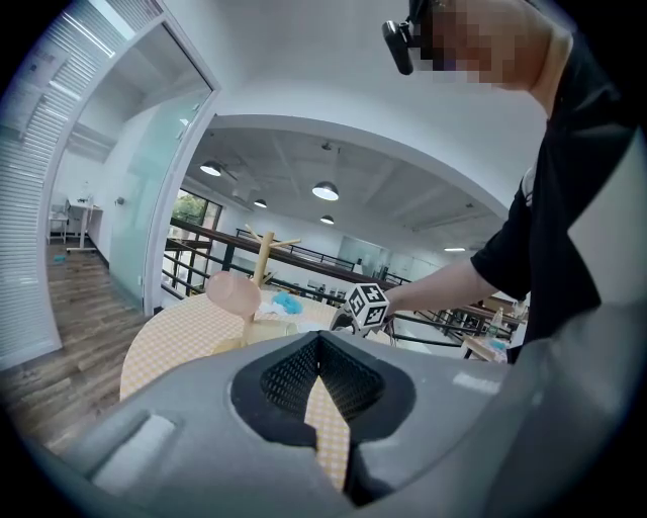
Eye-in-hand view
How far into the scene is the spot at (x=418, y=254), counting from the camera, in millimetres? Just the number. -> 5631
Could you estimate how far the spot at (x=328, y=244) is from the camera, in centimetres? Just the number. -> 667.5
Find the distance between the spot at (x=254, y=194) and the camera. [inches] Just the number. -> 236.7
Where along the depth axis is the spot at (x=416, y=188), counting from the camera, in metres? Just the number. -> 3.740
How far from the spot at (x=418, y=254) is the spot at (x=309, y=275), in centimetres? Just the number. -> 458.7
